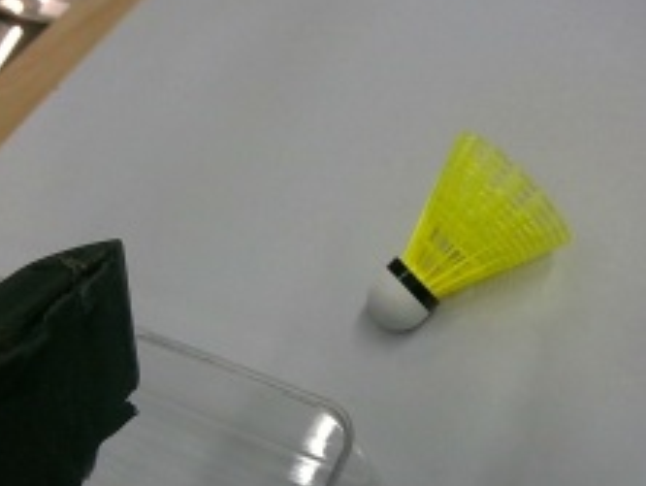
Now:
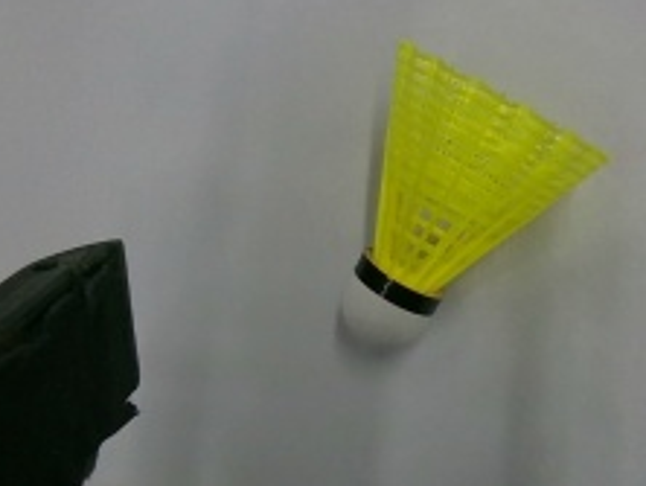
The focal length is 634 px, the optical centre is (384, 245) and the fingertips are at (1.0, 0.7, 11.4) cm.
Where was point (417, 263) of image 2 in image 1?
[435, 272]
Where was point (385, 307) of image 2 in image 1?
[403, 292]
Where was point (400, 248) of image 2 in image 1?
[425, 259]
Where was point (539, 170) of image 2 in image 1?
[530, 229]
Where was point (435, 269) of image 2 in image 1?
[446, 279]
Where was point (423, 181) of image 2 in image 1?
[454, 219]
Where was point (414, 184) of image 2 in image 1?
[448, 220]
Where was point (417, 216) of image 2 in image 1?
[443, 239]
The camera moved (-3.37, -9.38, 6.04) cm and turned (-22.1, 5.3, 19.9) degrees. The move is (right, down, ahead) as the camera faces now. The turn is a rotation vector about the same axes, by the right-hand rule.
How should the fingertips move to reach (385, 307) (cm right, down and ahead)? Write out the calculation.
In image 1: (403, 292)
Lens distortion: small
Corrected for the turn = (403, 292) rotated by (22.1, -5.3, -19.9) degrees = (316, 46)
Shift in y = 46 - 307 = -261 px
Pixels from centre = 46 - 245 = -199 px
Depth = (focal length * move down - pixels from centre * move ahead) / shift = (634 * (-9.38) - (-199) * 6.04) / (-261) = (-5946.92 - (-1201.96)) / (-261) = -4744.96 / (-261) = 18.2 cm
Right of the camera = (x - centre x) * depth / focal length = (385 - 384) * 18.2 / 634 = 0.0 cm
Down from the camera = (y - centre y) * depth / focal length = (307 - 245) * 18.2 / 634 = 1.8 cm
Offset = (right, down, depth) - fingertips = (0.0, 1.8, 18.2) - (1.0, 0.7, 11.4) = (-1.0, 1.1, 6.8) cm
Between the fingers? no
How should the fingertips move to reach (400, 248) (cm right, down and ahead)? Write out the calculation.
In image 1: (425, 259)
Lens distortion: small
Corrected for the turn = (425, 259) rotated by (22.1, -5.3, -19.9) degrees = (325, 3)
Shift in y = 3 - 248 = -245 px
Pixels from centre = 3 - 245 = -242 px
Depth = (focal length * move down - pixels from centre * move ahead) / shift = (634 * (-9.38) - (-242) * 6.04) / (-245) = (-5946.92 - (-1461.68)) / (-245) = -4485.24 / (-245) = 18.3 cm
Right of the camera = (x - centre x) * depth / focal length = (400 - 384) * 18.3 / 634 = 0.5 cm
Down from the camera = (y - centre y) * depth / focal length = (248 - 245) * 18.3 / 634 = 0.1 cm
Offset = (right, down, depth) - fingertips = (0.5, 0.1, 18.3) - (1.0, 0.7, 11.4) = (-0.5, -0.6, 6.9) cm
Between the fingers? no
